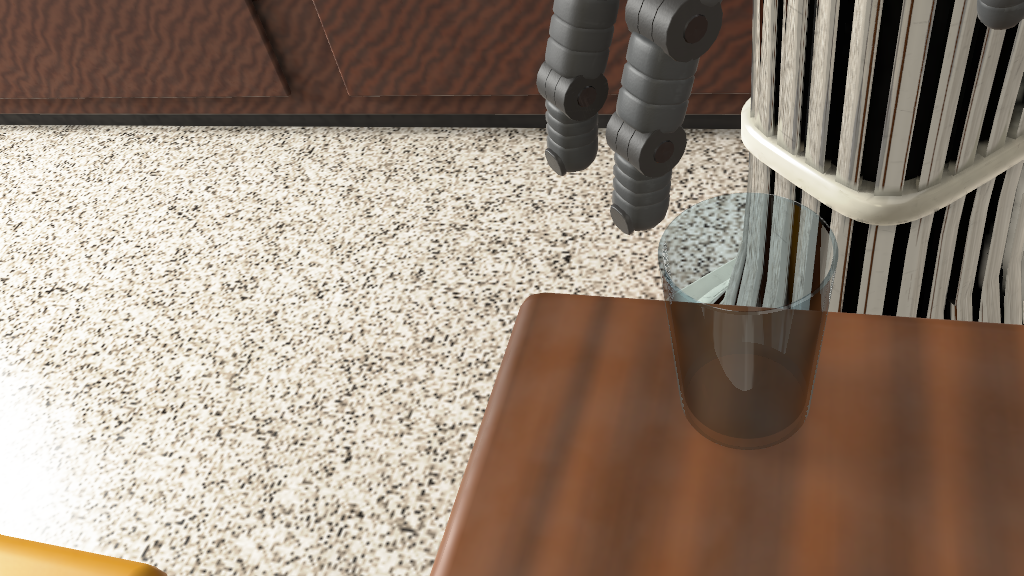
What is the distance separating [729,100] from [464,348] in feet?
2.548

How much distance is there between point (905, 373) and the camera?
44.3cm

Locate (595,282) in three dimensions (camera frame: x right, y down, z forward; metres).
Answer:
(0.160, -0.011, 1.638)

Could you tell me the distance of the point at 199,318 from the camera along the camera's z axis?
5.839 feet

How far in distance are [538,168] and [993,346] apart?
4.954 ft

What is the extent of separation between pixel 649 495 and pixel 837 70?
0.444 metres

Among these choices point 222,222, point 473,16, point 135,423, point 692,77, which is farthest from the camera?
point 222,222

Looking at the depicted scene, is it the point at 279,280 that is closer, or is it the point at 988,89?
the point at 988,89

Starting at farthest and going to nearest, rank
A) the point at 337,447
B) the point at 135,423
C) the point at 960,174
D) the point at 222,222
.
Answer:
the point at 222,222, the point at 135,423, the point at 337,447, the point at 960,174

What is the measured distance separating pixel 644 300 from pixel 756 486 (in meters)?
0.138

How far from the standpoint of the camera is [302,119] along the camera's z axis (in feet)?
7.193

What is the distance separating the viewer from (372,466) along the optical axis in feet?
4.730

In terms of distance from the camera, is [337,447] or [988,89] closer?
[988,89]

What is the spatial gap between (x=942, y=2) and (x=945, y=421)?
1.214ft

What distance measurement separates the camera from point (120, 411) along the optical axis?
1639 millimetres

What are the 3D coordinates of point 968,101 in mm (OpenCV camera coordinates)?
(369, -151, 691)

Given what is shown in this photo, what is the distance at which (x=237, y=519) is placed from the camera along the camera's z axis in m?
1.419

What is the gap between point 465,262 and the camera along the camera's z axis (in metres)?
1.745

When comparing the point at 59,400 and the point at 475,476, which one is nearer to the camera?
the point at 475,476

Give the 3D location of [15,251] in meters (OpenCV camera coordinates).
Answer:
(-1.204, -0.088, 2.071)

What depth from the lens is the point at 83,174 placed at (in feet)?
7.401

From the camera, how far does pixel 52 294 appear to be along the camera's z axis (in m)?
1.928

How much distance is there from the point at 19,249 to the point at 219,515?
106.6 centimetres
